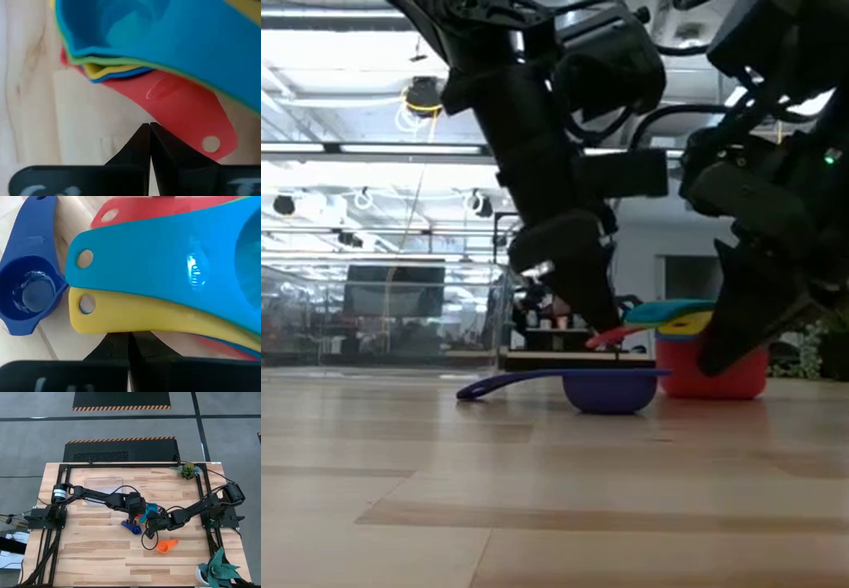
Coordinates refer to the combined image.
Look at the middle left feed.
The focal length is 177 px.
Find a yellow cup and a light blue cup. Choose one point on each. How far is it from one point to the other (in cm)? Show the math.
Yellow cup: pixel (148, 318), depth ≈ 7.7 cm
Light blue cup: pixel (186, 260), depth ≈ 6.9 cm
Gap in the image plane ≈ 2.7 cm
Depth gap = 7.7 − 6.9 = 0.8 cm
Total distance = √(gap in the image plane² + depth gap²) = √(2.7² + 0.8²) = 2.8 cm
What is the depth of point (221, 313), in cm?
6.3
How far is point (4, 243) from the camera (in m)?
0.165
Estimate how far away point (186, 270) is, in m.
0.068
